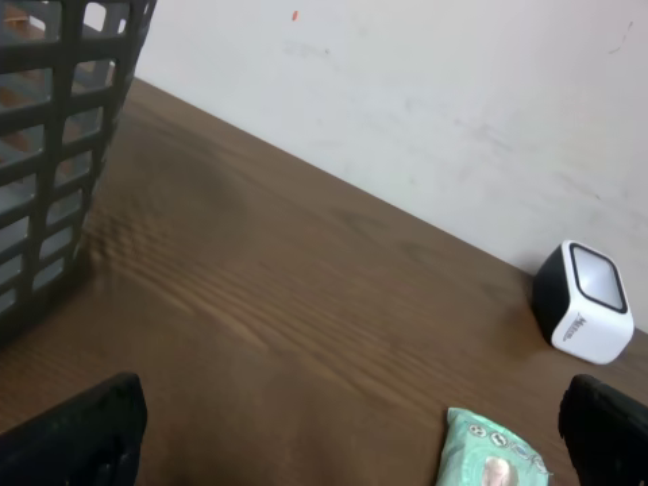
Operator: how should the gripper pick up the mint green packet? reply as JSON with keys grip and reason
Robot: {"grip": "gentle pinch", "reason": "the packaging looks soft and could get crushed or torn"}
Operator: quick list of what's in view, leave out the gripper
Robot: slatted grey basket, small white and black cube-like device, mint green packet, brown wood surface, white wall
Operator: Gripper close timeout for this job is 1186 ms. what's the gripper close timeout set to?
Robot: The gripper close timeout is 1186 ms.
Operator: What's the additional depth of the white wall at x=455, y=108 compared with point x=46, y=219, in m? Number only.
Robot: 0.327
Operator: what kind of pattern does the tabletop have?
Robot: It has a dark brown wood-grain pattern.
